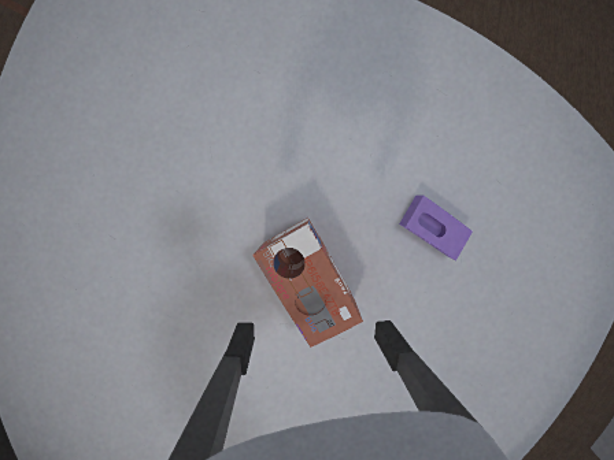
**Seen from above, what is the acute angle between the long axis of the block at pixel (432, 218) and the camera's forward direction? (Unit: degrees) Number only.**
64

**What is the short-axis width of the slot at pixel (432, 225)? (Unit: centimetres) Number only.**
1.3

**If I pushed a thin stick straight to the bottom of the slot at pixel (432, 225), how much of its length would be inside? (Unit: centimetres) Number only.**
1.0

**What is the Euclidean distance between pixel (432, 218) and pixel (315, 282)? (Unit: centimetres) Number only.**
13.2

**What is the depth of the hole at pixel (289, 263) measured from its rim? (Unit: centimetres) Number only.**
4.5

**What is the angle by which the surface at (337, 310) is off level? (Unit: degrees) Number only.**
0

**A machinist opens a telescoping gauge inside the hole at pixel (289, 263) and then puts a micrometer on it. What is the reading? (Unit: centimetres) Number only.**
2.5

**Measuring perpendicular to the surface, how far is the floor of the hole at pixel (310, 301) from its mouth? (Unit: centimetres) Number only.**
0.3

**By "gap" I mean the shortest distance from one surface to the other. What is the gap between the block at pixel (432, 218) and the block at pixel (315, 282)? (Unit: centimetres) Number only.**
7.4

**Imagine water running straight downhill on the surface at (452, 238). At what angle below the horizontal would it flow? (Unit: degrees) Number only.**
1

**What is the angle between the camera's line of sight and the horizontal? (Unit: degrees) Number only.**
82

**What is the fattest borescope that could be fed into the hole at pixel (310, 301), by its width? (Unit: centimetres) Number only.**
2.5

